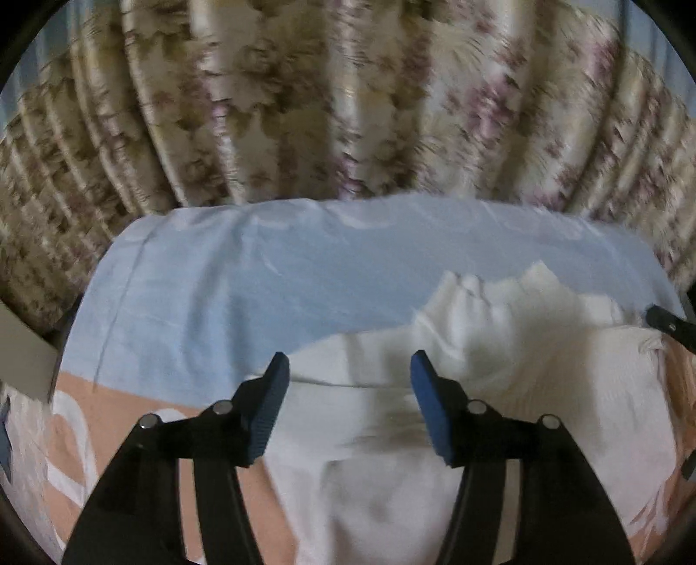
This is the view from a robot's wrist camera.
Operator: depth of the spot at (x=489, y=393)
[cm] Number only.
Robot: 17
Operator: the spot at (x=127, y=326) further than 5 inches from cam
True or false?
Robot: True
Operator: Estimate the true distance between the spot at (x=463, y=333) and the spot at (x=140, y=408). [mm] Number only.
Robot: 281
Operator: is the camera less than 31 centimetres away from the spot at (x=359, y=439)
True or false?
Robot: True
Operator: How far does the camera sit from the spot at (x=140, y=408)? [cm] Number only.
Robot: 16
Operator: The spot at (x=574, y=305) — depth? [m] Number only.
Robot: 0.21
